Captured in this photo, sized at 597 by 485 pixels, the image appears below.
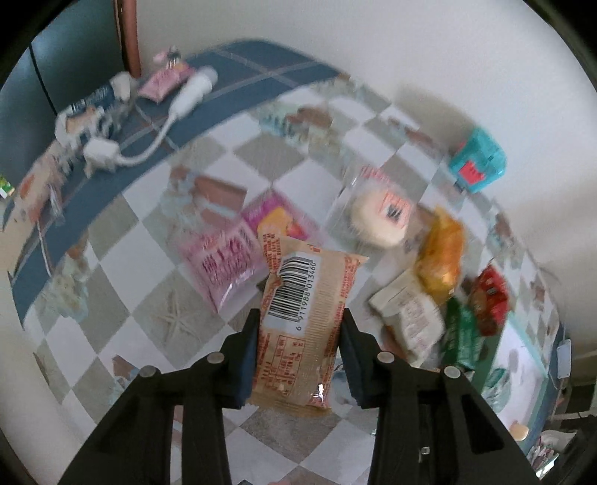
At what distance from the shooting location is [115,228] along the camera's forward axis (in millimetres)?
178

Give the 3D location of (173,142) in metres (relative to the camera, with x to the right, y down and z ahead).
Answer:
(-0.149, -0.137, 0.223)

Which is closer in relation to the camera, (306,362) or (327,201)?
(306,362)

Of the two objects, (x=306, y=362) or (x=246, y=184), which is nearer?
(x=306, y=362)

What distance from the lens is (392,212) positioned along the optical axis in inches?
7.51

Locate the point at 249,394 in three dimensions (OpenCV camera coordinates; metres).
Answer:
(-0.018, 0.053, 0.076)

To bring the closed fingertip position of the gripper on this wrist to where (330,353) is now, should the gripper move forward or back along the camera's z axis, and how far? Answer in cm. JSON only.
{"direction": "back", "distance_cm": 2.8}

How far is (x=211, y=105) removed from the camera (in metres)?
0.255

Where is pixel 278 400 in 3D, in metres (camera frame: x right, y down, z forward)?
(-0.009, 0.071, 0.097)

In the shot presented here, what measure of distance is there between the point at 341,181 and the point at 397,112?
240 millimetres

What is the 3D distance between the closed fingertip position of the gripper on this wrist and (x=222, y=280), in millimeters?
62

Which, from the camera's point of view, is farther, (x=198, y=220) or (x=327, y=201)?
(x=327, y=201)

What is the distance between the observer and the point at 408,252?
0.762ft

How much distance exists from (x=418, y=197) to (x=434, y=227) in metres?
0.055

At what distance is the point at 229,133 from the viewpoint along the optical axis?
0.789 feet

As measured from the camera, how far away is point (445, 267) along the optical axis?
0.183 metres

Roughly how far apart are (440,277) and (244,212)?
0.196 m

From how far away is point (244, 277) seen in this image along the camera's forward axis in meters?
0.162

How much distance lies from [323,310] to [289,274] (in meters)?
0.024

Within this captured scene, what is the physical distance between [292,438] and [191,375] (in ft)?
0.481

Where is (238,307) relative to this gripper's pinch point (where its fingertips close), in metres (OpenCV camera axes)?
(-0.049, 0.007, 0.051)

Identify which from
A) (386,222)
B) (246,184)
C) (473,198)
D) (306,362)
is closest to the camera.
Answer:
(306,362)

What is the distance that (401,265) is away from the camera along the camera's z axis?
0.739 ft

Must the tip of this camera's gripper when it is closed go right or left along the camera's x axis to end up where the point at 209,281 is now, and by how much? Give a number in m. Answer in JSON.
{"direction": "left", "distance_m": 0.064}

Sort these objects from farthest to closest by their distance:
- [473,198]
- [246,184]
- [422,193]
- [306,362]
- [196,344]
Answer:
[473,198], [422,193], [246,184], [196,344], [306,362]

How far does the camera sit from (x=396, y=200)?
0.192 meters

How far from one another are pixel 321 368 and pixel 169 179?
0.741 ft
